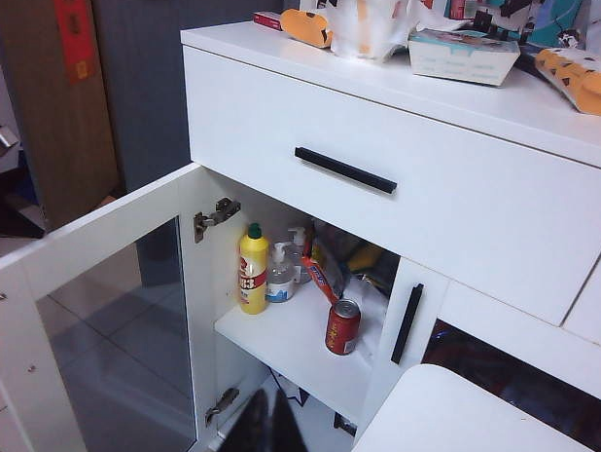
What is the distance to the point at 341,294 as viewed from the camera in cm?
108.2

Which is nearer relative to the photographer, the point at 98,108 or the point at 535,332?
the point at 535,332

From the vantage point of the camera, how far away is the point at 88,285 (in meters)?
0.634

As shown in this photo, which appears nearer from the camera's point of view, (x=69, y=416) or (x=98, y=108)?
(x=69, y=416)

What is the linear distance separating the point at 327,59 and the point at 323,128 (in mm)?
91

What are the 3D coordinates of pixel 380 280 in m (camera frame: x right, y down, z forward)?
(0.200, 0.134, 1.097)

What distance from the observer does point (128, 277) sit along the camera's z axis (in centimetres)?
70.1

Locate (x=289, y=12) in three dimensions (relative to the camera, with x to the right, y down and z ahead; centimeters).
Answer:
(-1.6, -30.3, 63.2)

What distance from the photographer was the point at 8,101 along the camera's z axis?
171.5 cm

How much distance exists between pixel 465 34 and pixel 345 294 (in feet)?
2.134

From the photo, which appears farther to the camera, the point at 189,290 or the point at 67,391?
the point at 189,290

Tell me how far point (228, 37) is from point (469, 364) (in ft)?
1.864

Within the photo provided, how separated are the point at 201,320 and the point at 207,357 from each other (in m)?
0.131

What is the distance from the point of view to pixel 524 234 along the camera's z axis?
1.559 feet

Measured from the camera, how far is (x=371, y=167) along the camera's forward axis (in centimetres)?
55.5

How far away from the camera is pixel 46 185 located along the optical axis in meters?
1.908

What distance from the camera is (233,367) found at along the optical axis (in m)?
1.161
